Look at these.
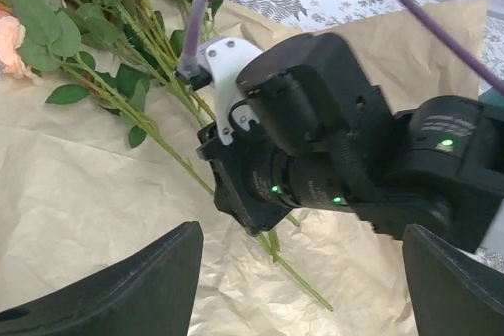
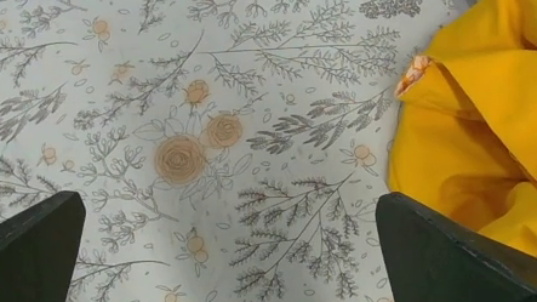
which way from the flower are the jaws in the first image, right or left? Right.
